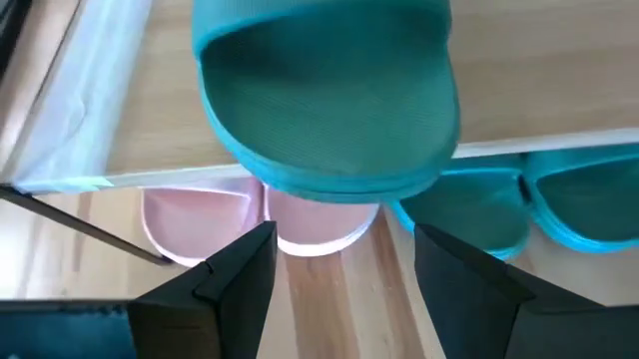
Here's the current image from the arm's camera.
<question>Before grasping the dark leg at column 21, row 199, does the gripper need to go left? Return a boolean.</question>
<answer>true</answer>
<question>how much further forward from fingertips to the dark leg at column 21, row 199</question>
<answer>3.7 cm</answer>
